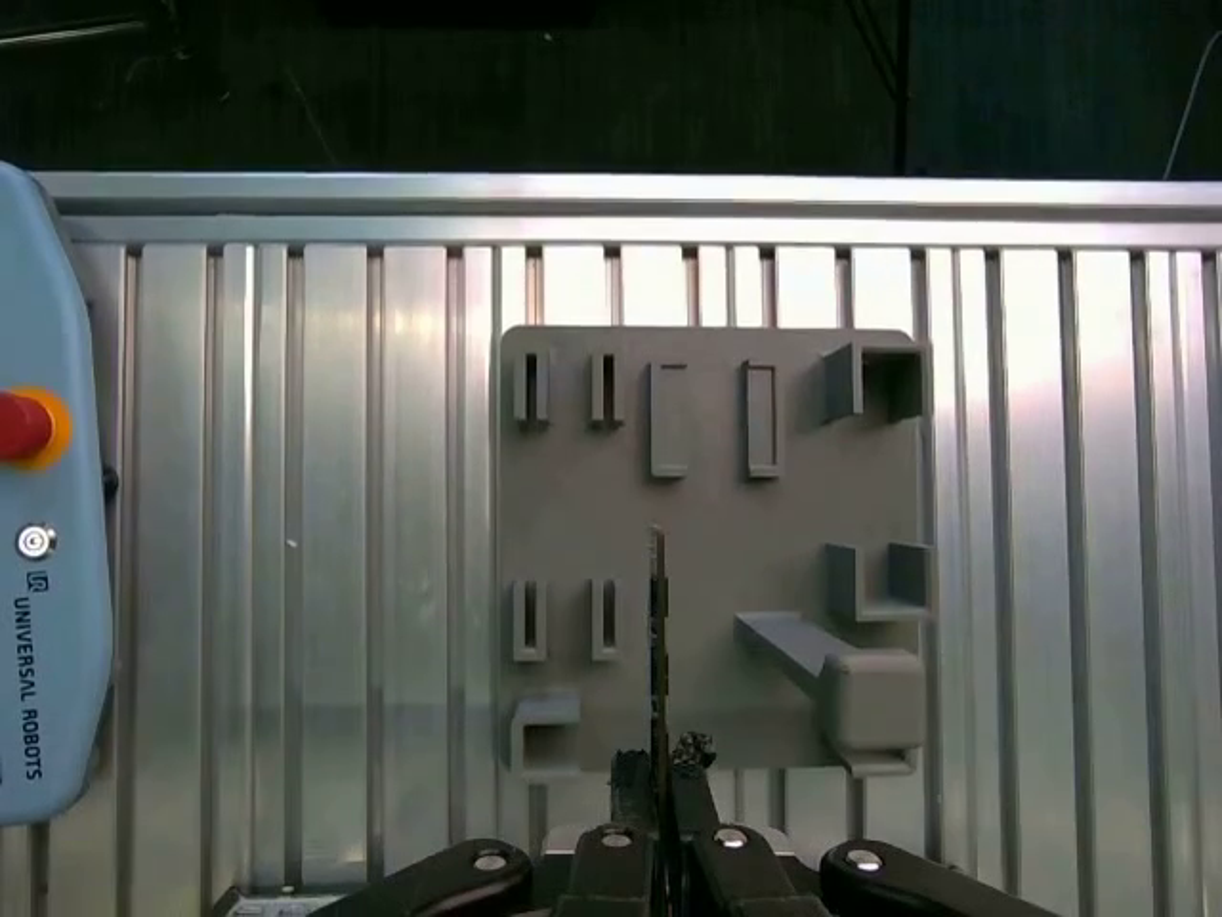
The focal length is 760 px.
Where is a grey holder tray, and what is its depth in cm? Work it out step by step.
Location: (760, 444)
Edges: (501, 553), (930, 553)
Apparent span = 930 − 501 = 429 px
Real span ≈ 20.0 cm
Depth = focal length × real span ÷ apparent span = 760 × 20.0 ÷ 429 = 35.4 cm
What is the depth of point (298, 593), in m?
0.368
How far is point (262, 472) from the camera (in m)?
0.369
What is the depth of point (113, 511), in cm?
36.1
